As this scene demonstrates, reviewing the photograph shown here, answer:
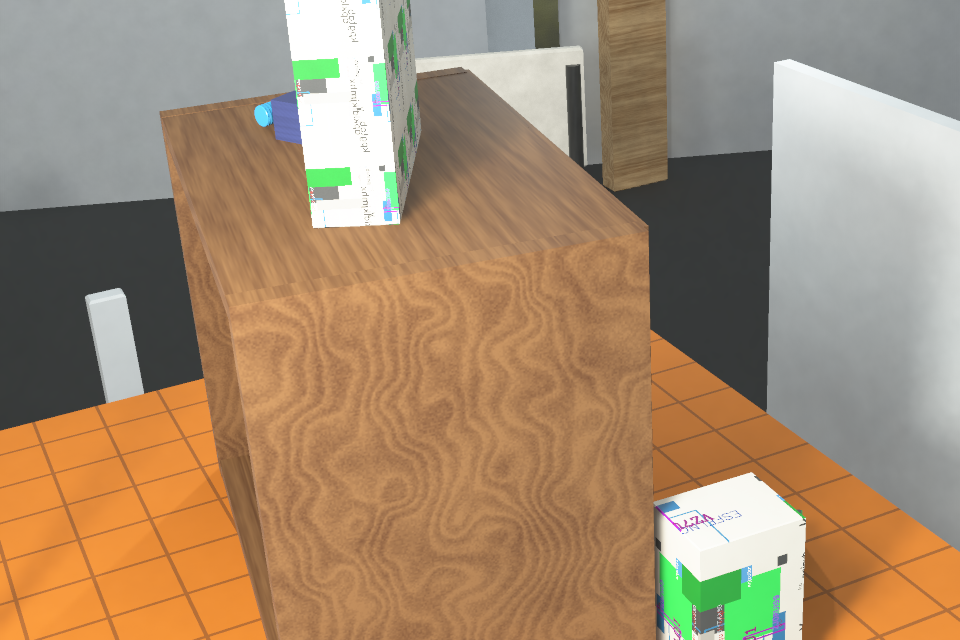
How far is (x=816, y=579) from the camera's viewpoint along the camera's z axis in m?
1.03

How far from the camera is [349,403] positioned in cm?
80.8

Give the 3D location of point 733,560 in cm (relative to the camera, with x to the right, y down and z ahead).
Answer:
(15.5, 14.7, 88.8)

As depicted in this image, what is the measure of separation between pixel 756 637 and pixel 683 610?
5.1 cm

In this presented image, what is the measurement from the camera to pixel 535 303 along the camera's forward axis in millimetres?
817

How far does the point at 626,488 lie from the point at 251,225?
10.91 inches

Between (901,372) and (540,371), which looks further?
(901,372)

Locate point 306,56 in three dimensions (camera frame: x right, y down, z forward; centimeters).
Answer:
(-9.7, -14.7, 81.3)

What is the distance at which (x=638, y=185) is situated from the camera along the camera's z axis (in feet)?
14.38

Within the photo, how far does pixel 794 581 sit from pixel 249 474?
0.47 m

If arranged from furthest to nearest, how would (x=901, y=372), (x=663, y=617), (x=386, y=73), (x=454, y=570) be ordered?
(x=901, y=372)
(x=663, y=617)
(x=454, y=570)
(x=386, y=73)

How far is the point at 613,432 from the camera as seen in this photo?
0.87 metres

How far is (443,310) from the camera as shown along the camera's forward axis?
2.631ft

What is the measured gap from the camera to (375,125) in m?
0.83

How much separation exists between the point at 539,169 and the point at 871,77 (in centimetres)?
383.8

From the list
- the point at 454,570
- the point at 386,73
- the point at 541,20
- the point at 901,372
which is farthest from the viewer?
the point at 541,20

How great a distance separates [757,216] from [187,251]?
3.16 m

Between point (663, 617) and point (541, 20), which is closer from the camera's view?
point (663, 617)

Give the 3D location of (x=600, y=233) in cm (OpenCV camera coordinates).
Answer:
(6.8, -4.9, 82.1)

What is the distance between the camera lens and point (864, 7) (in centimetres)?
442.2

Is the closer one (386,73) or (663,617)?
(386,73)

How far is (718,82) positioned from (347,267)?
385.1 cm

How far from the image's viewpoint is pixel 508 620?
901 mm
